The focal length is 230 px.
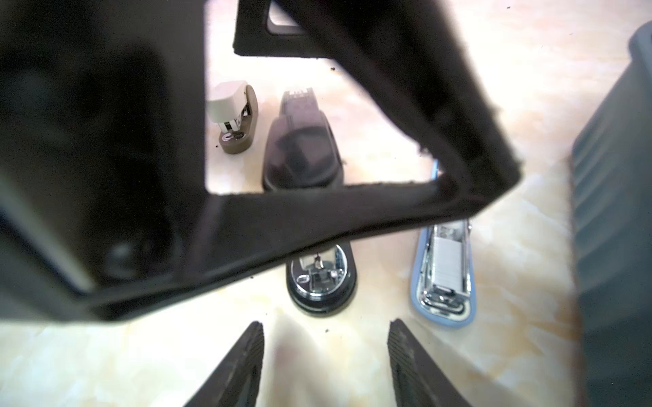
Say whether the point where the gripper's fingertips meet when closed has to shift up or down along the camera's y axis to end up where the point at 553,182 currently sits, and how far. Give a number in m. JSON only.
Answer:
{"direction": "up", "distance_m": 0.063}

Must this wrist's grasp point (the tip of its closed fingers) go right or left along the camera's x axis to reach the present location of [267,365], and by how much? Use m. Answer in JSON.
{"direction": "left", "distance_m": 0.025}

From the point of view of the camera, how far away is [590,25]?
0.28 meters

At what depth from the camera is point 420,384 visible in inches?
2.42

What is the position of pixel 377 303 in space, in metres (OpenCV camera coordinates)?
(0.026, 0.046, 0.113)

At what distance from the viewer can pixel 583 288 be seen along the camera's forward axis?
0.331 ft

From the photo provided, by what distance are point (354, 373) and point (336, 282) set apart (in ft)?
0.12

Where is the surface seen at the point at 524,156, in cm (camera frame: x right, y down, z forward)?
(14.2, -3.1, 16.1)

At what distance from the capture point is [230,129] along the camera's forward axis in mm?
186

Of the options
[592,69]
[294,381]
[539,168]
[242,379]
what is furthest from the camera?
[592,69]

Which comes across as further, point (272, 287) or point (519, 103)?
point (519, 103)

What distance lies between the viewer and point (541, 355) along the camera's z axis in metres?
0.10

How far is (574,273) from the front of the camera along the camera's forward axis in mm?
113

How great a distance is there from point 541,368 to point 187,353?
15.5cm

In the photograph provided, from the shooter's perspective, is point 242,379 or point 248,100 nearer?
point 242,379

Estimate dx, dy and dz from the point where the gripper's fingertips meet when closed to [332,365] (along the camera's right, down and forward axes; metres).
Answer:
(0.005, 0.016, 0.006)

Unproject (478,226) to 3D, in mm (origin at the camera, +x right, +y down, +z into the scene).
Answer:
(90, 12, 133)

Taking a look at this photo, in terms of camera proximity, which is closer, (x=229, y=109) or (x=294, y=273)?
(x=294, y=273)

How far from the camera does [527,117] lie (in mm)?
186

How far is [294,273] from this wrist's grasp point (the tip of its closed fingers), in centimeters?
3.3

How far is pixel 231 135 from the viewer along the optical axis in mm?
191

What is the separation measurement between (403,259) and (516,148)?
12.5cm

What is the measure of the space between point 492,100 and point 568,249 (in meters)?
0.14

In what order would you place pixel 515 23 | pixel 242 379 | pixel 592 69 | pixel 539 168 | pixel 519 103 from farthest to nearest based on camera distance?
pixel 515 23 > pixel 592 69 > pixel 519 103 > pixel 539 168 > pixel 242 379

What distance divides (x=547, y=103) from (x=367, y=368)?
0.808ft

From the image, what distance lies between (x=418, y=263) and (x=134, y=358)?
5.73 inches

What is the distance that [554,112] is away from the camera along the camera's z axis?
18.7 cm
